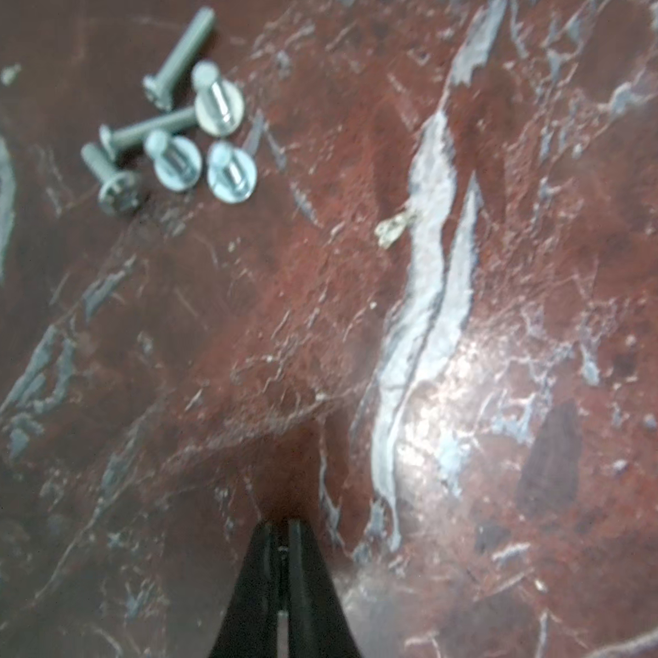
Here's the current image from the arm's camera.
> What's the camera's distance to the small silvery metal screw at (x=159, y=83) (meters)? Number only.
0.085
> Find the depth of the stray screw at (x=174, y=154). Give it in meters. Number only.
0.087
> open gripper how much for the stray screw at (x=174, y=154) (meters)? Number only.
0.011
